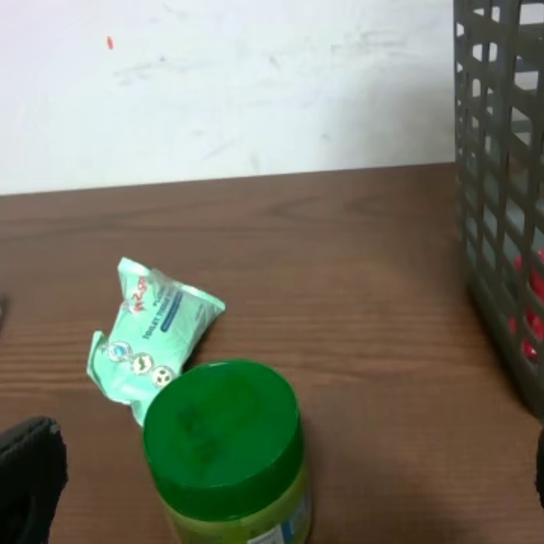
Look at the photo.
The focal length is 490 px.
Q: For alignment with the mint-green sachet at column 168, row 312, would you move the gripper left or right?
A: Left.
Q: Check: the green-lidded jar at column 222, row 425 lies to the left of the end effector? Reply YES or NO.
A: YES.
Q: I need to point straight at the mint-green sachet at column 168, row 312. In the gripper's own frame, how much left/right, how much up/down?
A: Left: 8.8 centimeters, then down: 10.0 centimeters.
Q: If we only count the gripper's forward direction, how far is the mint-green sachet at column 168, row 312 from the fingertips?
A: Roughly 22.0 centimeters.
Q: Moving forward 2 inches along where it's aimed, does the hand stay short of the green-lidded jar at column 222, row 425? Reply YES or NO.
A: YES.
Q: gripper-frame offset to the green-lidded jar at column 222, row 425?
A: Left: 3.0 centimeters, then down: 7.4 centimeters, then forward: 8.4 centimeters.
